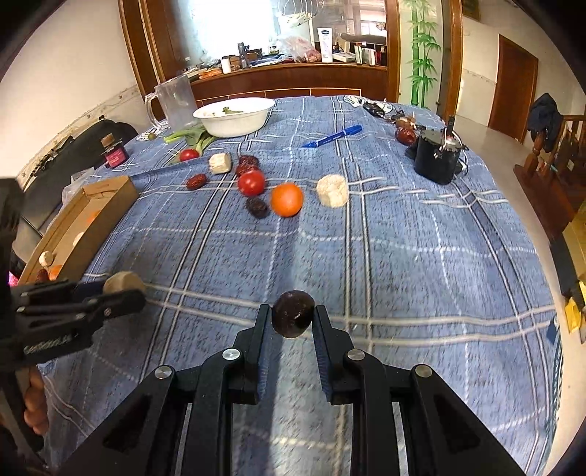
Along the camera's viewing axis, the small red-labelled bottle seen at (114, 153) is 38.8 cm out.
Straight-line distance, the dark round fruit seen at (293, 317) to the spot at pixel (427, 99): 110.3 cm.
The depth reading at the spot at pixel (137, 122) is 117.0 cm.
